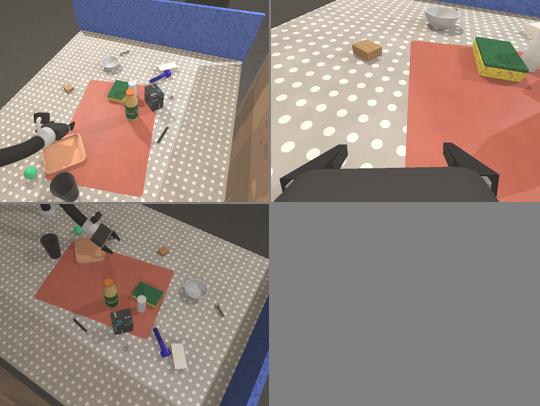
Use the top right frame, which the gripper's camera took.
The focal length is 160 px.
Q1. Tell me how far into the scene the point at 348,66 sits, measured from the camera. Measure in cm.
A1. 27.7

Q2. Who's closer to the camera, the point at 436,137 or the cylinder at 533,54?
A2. point at 436,137

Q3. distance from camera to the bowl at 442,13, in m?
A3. 0.466

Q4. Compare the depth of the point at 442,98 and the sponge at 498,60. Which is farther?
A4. sponge at 498,60

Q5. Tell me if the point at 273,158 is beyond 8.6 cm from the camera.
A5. yep

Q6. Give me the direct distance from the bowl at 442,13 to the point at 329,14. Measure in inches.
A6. 12.4

